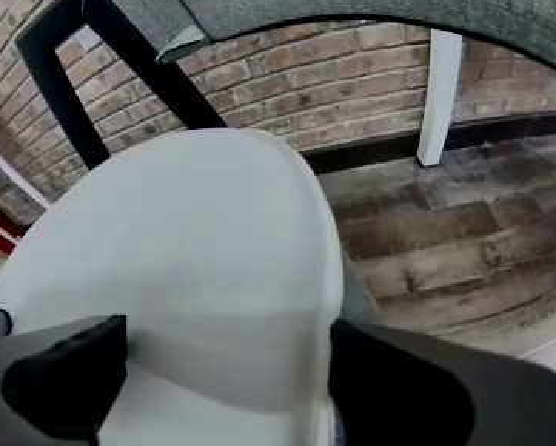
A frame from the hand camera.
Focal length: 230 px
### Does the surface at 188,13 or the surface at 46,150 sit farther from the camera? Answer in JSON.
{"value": "surface at 46,150"}

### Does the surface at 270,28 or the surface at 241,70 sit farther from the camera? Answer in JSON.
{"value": "surface at 241,70"}

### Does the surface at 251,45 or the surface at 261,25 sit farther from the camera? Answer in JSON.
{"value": "surface at 251,45"}

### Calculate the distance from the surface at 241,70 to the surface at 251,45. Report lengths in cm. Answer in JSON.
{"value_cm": 6.2}

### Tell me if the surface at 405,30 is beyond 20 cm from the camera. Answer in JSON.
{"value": true}

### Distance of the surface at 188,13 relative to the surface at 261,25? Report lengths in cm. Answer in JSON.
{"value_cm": 6.2}

